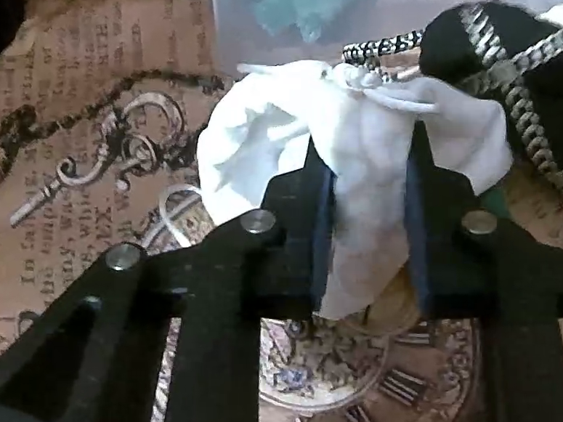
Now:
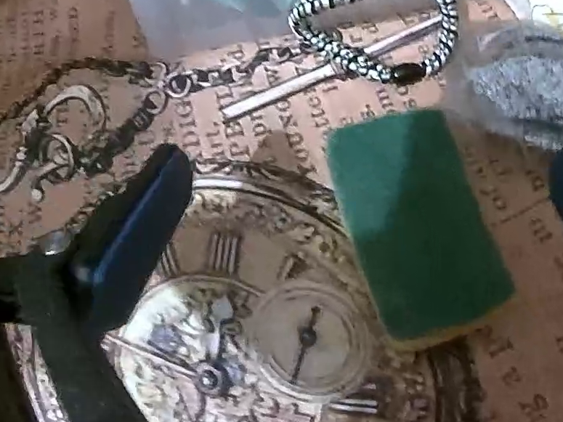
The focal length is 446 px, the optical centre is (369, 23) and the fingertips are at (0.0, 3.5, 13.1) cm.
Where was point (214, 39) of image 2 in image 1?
[275, 61]
